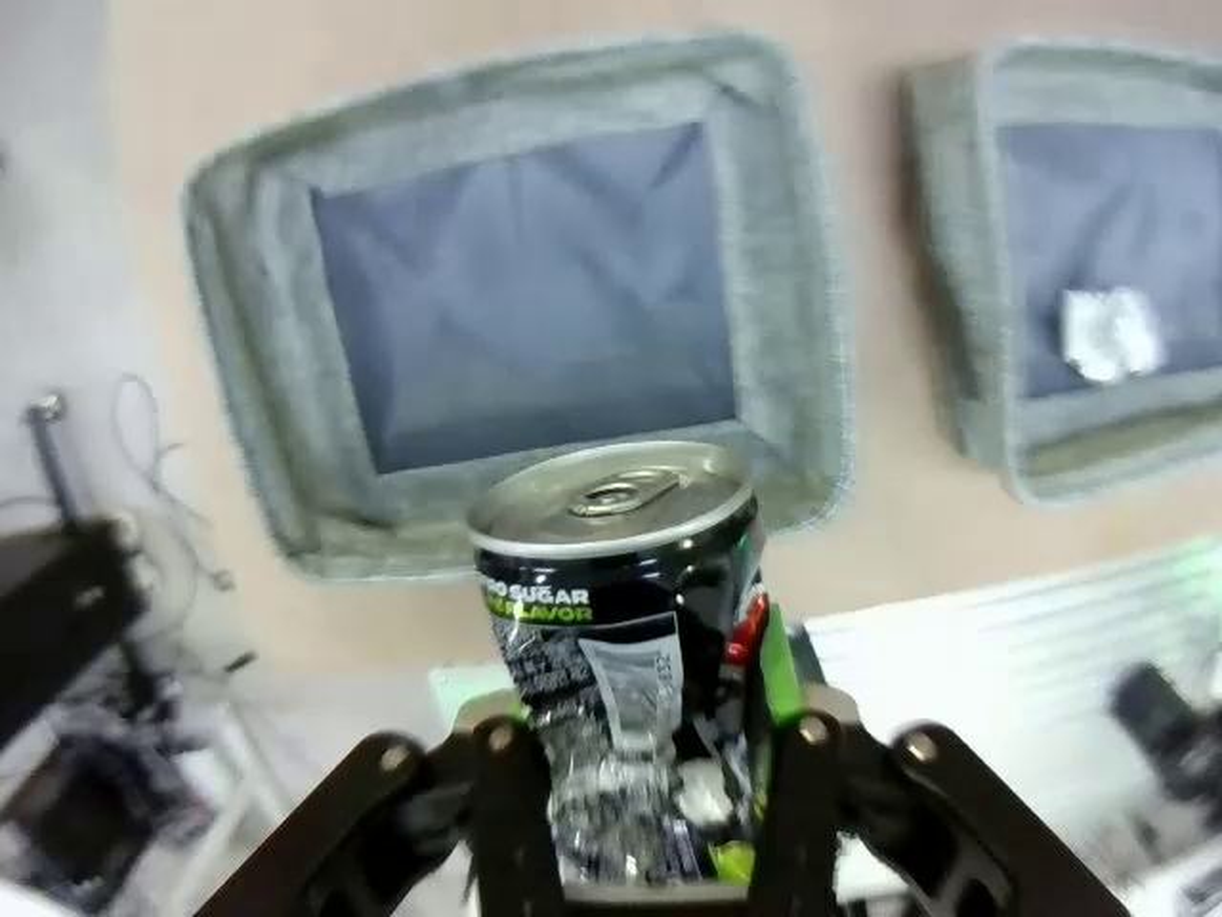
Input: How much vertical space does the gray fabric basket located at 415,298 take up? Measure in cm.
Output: 7.2
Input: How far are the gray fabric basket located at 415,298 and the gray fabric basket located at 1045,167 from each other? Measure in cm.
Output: 35.3
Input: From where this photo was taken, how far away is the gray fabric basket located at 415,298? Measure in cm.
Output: 34.7
